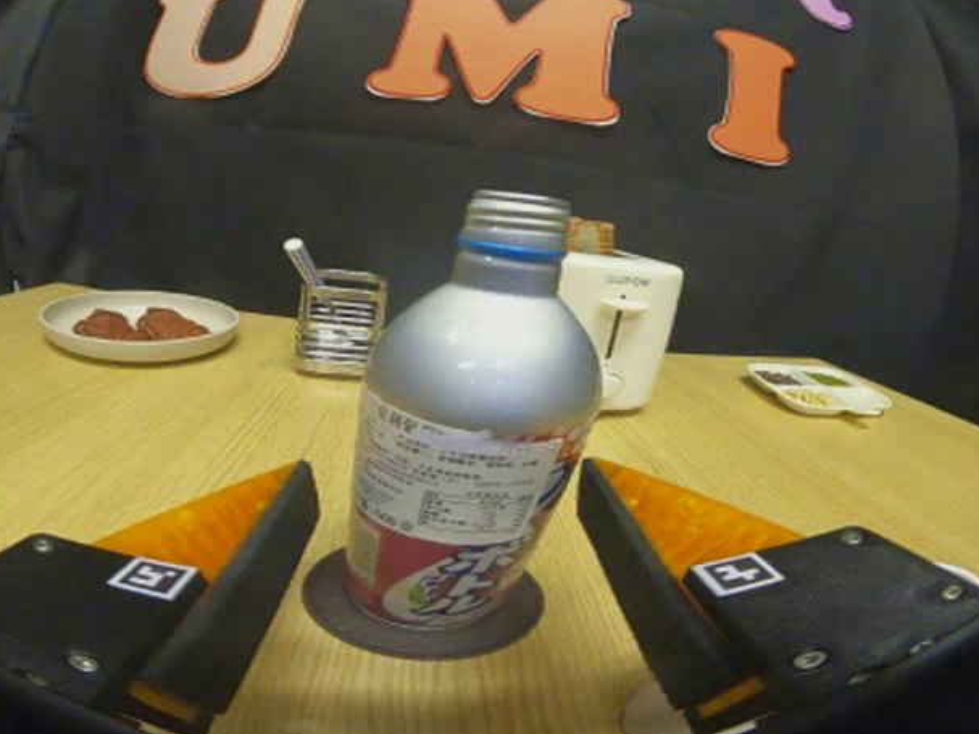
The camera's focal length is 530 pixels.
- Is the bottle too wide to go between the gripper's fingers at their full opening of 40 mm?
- yes
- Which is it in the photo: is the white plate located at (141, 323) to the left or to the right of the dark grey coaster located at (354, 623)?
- left
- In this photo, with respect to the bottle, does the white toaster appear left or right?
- right
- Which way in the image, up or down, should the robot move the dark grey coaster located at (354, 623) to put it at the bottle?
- up
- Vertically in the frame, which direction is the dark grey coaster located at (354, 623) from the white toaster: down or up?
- down
